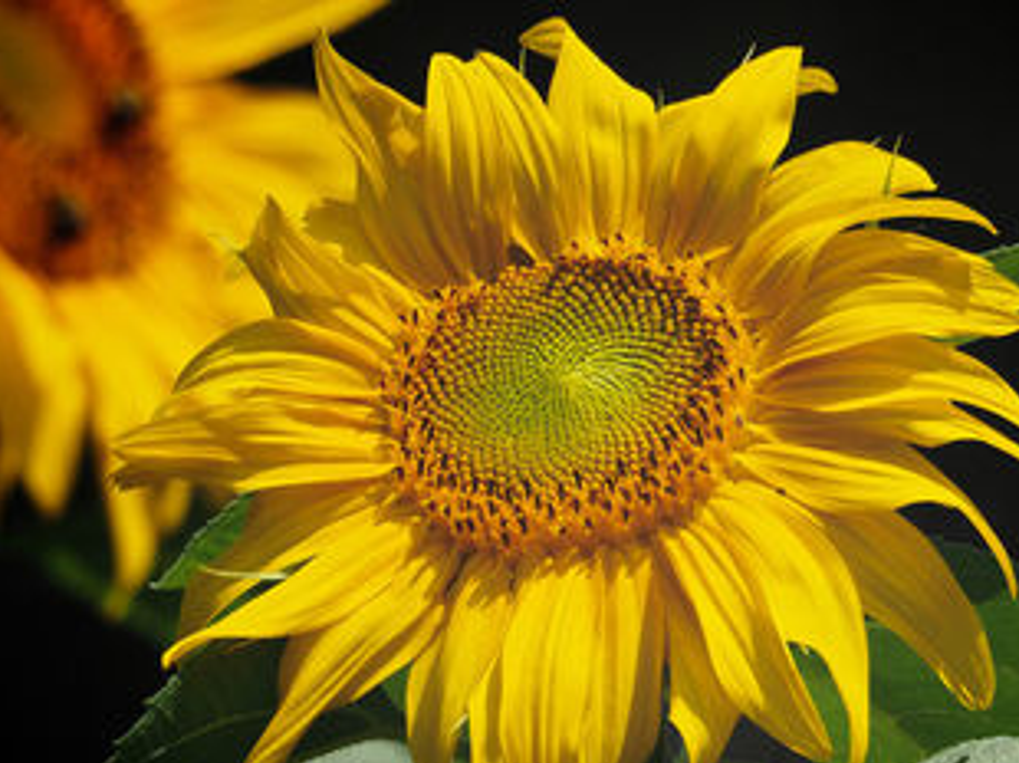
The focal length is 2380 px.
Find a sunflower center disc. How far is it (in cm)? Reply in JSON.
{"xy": [570, 402], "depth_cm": 49.7}
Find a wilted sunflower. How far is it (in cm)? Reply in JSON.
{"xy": [590, 429], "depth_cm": 49.2}
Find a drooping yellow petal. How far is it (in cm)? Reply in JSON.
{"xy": [455, 679], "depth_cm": 44.9}
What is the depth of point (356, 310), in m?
0.493
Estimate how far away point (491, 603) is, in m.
0.462
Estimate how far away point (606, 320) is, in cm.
49.9
